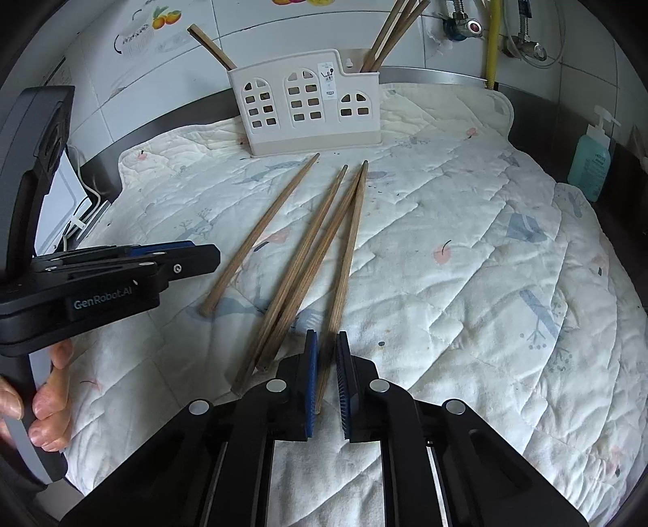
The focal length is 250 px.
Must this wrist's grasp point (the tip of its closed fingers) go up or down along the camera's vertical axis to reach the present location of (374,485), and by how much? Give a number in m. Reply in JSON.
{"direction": "down", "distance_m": 0.056}

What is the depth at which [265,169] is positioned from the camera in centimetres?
29.1

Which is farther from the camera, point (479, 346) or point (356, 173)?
point (356, 173)

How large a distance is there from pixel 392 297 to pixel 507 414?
96 mm

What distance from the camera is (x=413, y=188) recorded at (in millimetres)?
219

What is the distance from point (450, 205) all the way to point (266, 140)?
0.850 ft

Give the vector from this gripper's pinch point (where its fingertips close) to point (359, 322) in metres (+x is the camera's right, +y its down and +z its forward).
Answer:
(0.019, -0.011, 0.006)

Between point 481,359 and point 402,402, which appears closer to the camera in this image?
point 402,402

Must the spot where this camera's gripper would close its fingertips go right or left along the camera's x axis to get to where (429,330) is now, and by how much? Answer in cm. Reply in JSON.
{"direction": "right", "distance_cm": 5.7}

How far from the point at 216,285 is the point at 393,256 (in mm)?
125

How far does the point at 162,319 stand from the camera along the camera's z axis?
0.156m

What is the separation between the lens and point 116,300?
0.230ft

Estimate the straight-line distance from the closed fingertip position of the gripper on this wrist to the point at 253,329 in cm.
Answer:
4.4

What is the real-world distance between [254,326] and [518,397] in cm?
15.7

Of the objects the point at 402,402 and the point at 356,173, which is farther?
the point at 356,173

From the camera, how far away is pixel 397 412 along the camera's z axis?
6.4 cm

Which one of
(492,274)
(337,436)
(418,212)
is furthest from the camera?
(418,212)

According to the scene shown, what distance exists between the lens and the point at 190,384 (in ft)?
0.399

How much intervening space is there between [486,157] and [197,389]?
40.8cm

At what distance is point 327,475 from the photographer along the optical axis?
8.5cm

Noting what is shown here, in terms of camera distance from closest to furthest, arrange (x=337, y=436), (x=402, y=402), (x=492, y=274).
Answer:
(x=402, y=402) → (x=337, y=436) → (x=492, y=274)

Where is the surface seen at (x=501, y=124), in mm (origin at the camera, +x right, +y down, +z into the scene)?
(317, -269, 297)

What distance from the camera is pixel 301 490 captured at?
0.265 feet

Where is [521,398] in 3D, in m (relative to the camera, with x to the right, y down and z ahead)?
(0.104, 0.064, 0.088)

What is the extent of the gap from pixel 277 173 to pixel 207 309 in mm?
192

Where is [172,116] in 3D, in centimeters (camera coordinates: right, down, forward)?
(-27.7, -29.2, 32.7)

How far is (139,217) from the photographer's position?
0.277m
